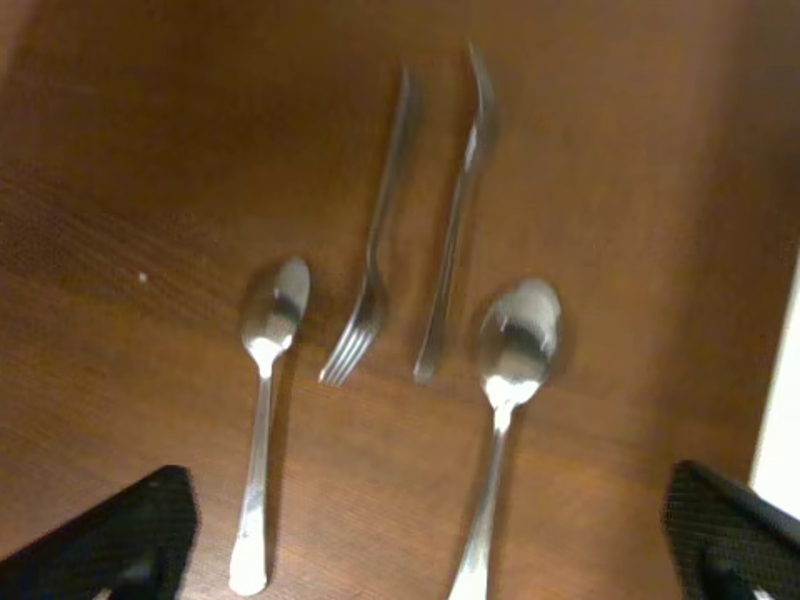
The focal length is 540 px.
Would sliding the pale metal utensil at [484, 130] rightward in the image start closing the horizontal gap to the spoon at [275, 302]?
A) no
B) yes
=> A) no
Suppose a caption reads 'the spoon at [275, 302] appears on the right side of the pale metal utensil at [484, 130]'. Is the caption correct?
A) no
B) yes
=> A) no
